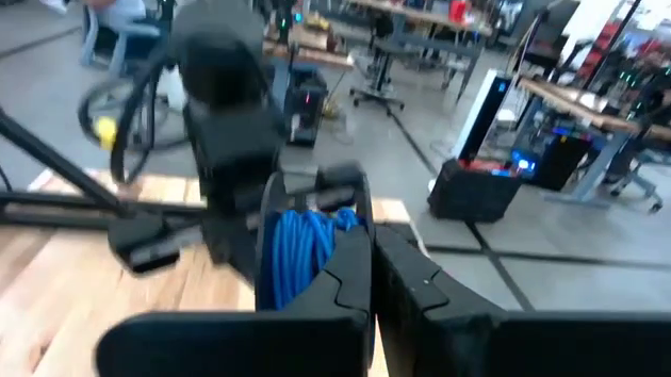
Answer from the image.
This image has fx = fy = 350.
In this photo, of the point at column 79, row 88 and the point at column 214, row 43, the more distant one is the point at column 79, row 88.
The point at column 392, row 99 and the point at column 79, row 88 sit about 2.96 m from each other.
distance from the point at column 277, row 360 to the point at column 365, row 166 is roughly 2.66 m
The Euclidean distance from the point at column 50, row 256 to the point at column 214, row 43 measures 0.50 m.
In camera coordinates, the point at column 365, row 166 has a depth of 2.67 m.
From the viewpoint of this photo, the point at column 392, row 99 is 3.87 m away.
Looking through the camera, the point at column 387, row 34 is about 3.53 m away.
